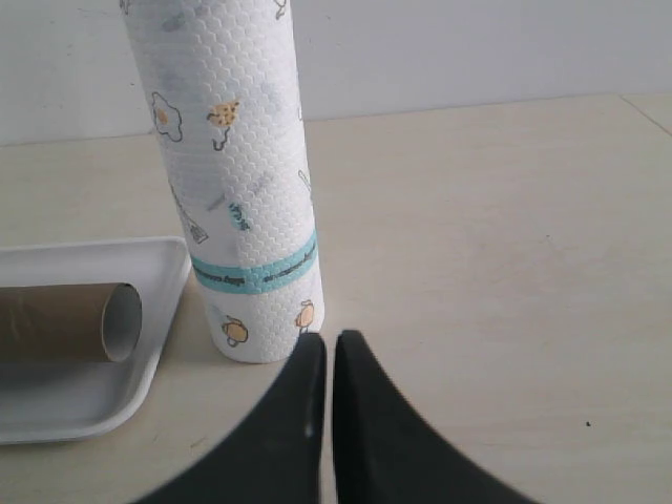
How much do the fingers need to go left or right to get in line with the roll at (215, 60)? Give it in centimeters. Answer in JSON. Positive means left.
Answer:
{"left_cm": 5.2}
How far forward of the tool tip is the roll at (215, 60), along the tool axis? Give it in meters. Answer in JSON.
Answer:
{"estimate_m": 0.148}
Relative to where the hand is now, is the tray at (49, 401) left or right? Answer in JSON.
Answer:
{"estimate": "left"}
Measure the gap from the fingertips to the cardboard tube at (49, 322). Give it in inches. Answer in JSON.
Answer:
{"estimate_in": 10.6}
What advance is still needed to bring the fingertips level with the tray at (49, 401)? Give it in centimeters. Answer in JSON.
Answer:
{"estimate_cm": 17.7}
